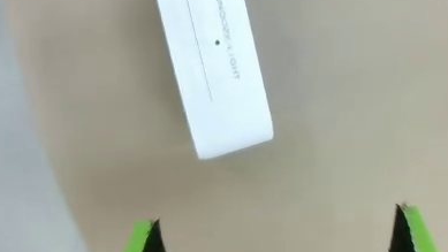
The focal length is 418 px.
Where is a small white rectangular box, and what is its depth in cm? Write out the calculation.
Pixel: (210, 53)
Opposite edges: (168, 50), (251, 31)
Size in the image = sqrt((251 - 168)**2 + (50 - 31)**2) = 85 px
True size ~ 4.7 cm
Depth = focal length * true size / size in the image = 418 * 4.7 / 85 = 23.1 cm
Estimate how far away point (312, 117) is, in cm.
32.0
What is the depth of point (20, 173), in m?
1.18
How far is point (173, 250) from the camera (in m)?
0.33
